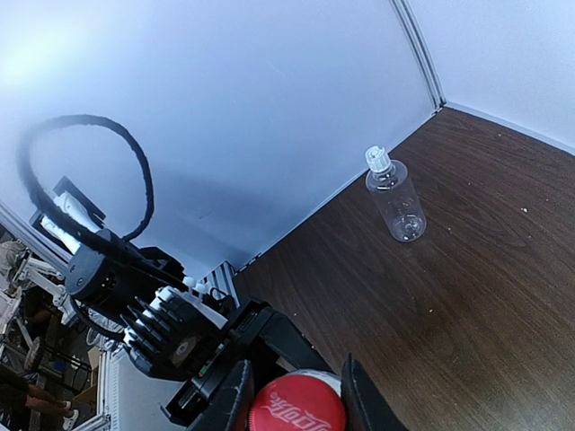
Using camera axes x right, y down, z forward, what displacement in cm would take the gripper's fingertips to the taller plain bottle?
(16.1, -6.6, 36.0)
